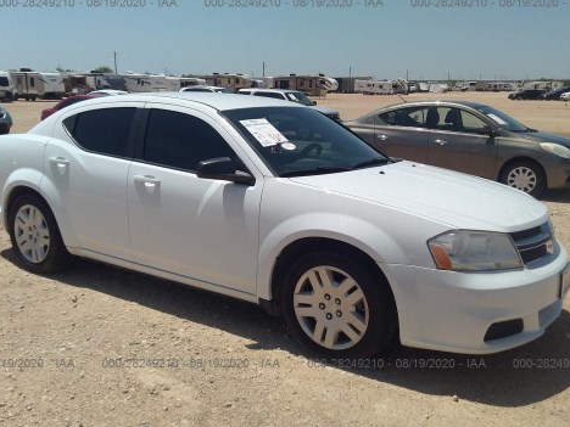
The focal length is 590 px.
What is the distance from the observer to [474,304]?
3247mm

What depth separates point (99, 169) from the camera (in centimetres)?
467

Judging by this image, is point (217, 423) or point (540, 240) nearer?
point (217, 423)

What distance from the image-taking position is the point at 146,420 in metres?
3.14

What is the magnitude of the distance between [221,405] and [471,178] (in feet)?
8.49

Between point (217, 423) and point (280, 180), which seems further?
point (280, 180)

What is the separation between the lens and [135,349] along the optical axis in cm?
393

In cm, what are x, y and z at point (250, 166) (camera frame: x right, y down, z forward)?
(-23, -32, 397)

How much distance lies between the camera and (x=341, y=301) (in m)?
3.57

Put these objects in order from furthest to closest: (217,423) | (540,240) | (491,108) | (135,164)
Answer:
1. (491,108)
2. (135,164)
3. (540,240)
4. (217,423)

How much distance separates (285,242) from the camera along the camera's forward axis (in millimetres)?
3713

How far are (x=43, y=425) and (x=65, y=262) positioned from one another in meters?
2.31

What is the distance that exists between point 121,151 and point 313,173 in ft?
5.33

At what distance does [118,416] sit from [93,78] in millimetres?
53399

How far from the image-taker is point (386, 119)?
10.4 meters

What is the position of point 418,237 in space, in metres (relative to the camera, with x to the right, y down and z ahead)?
(0.76, 0.14, 3.33)

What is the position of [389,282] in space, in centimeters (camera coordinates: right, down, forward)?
(61, 40, 341)

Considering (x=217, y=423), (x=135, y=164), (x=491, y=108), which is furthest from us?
(x=491, y=108)

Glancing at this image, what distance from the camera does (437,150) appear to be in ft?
32.1

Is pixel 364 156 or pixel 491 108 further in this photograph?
pixel 491 108

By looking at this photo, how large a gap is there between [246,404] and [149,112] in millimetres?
2424

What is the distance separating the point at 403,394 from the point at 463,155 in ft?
22.8

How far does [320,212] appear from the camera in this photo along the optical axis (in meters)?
3.62
